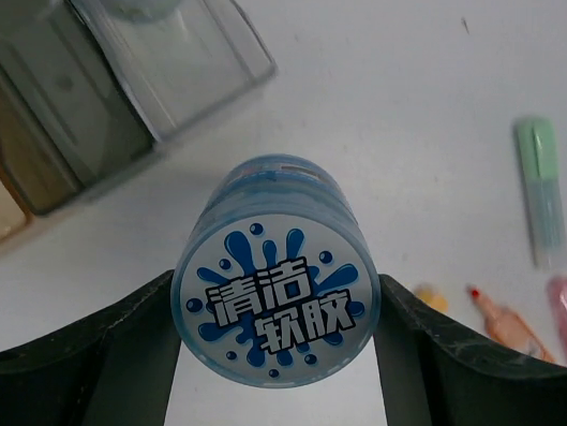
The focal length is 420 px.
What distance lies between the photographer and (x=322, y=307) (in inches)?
4.88

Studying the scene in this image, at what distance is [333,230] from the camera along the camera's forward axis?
0.116 meters

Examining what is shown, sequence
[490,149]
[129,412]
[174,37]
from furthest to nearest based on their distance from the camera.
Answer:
[490,149]
[174,37]
[129,412]

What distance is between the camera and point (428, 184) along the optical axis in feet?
1.043

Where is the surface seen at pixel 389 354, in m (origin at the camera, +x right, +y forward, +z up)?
(0.029, 0.113, -0.039)

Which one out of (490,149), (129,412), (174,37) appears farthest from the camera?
(490,149)

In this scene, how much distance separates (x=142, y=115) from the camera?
295 mm

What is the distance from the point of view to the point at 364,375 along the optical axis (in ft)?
1.066

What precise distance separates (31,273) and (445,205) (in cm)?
31.0

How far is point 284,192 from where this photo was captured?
0.125 m

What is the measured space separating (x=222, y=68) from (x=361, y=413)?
28.4cm

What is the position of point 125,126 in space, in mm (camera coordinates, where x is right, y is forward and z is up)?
(-110, 300, 60)

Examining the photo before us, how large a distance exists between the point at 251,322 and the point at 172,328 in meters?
0.024

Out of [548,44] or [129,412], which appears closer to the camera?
[129,412]

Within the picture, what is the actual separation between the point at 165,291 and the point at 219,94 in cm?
20.9

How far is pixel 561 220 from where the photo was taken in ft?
1.040

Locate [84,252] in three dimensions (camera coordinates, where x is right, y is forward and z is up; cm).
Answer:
(-14.4, 30.4, -2.9)

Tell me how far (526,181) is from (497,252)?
0.058m

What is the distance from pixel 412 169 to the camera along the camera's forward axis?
316mm

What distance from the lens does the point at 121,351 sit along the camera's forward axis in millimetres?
91

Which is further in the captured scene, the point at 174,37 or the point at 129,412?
the point at 174,37

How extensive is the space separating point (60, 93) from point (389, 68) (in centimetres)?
23.3
